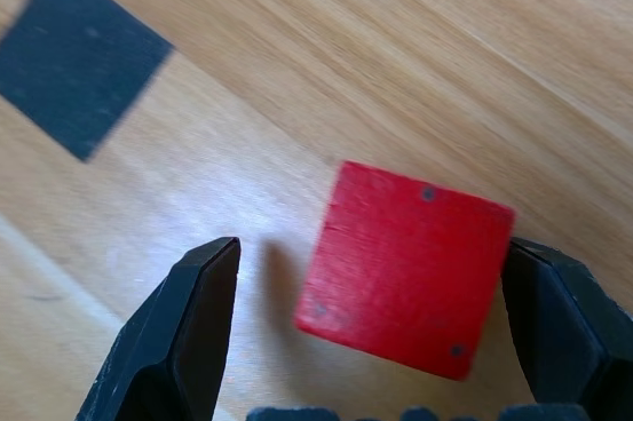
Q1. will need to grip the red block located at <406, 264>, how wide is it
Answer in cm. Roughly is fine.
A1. 4 cm

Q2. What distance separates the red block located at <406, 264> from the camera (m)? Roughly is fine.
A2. 0.10 m

